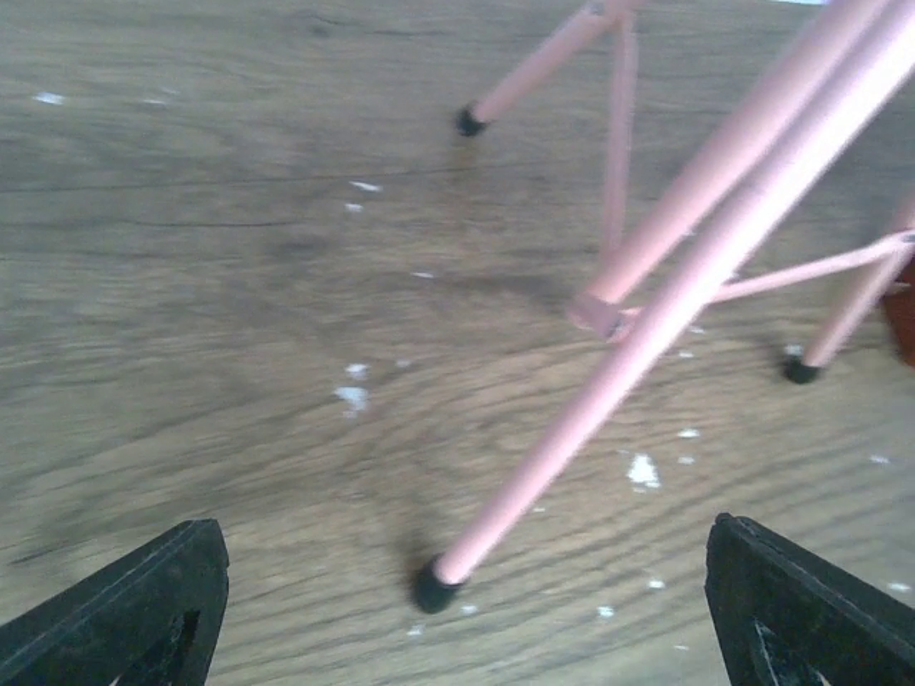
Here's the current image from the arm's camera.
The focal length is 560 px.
Query: Alignment check: must the pink pole at column 881, row 63 move left or right in the picture to be in line with the fixed gripper?
Result: Left
Query: Considering only straight-line distance, is the stand at column 849, row 57 more than 10 cm from the gripper's fingertips? Return a boolean.
Result: True
